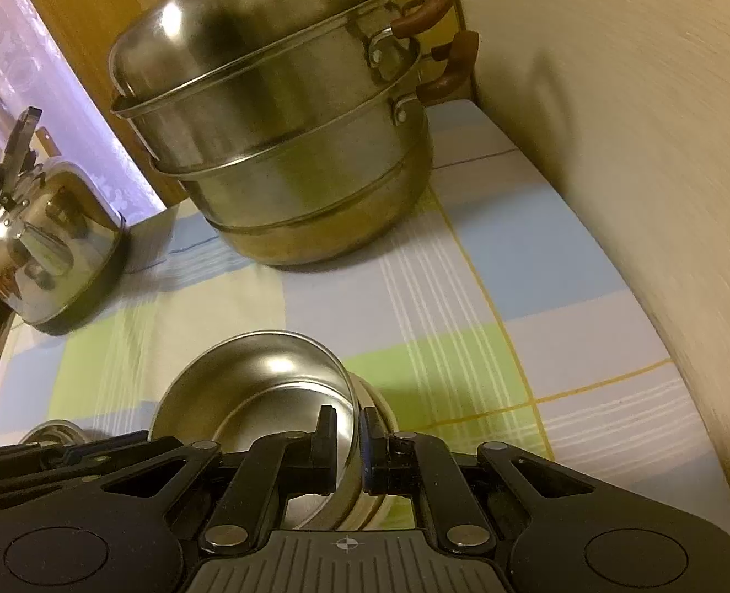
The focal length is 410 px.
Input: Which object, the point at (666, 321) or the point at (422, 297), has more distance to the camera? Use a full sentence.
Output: Comparing the point at (666, 321) with the point at (422, 297), the object at greater depth is the point at (422, 297).
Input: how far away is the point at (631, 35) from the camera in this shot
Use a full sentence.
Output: The z-distance from the camera to the point at (631, 35) is 0.185 m.
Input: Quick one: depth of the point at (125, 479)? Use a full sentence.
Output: Along the camera's viewing axis, the point at (125, 479) is 0.069 m out.
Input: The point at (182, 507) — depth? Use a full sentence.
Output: In camera coordinates, the point at (182, 507) has a depth of 0.063 m.
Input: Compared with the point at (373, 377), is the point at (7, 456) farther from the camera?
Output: no
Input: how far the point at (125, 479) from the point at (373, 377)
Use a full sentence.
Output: The real-world distance between the point at (125, 479) and the point at (373, 377) is approximately 0.252 m.
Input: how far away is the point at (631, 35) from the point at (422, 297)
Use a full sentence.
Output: The Euclidean distance from the point at (422, 297) to the point at (631, 35) measures 0.269 m.
